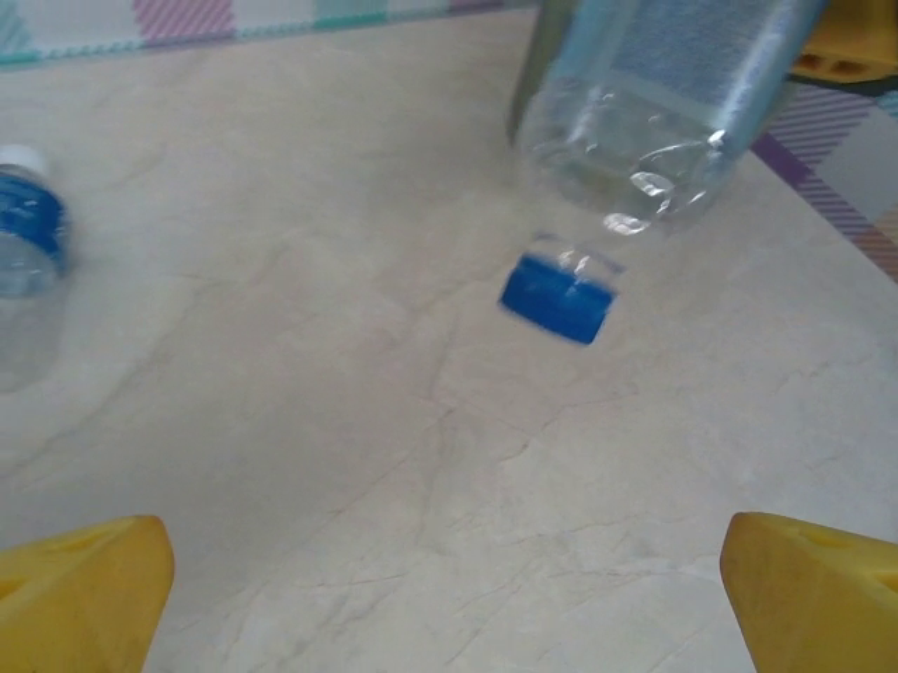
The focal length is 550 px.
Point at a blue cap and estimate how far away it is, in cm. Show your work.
Location: (568, 304)
Edges: (508, 279), (603, 319)
Span in pixels = sqrt((603 - 508)^2 + (319 - 279)^2) = 103 px
Real span ≈ 3.1 cm
Distance from the camera = focal length * real span / span in pixels = 550 * 3.1 / 103 = 16.6 cm
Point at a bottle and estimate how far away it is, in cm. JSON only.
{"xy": [32, 211], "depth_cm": 31.7}
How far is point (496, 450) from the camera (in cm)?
35.7
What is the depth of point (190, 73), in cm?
49.1
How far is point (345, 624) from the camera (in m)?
0.29
